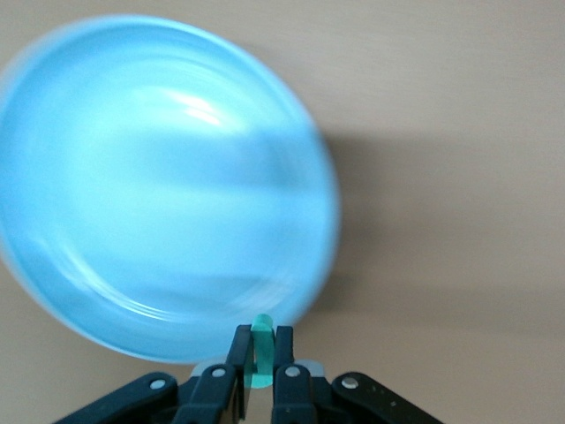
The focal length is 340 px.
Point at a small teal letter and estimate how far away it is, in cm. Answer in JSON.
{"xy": [260, 352], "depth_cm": 14.8}
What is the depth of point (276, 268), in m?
0.21
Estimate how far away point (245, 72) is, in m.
0.17
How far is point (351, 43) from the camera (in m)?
0.18
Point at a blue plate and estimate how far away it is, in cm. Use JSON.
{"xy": [159, 185], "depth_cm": 20.4}
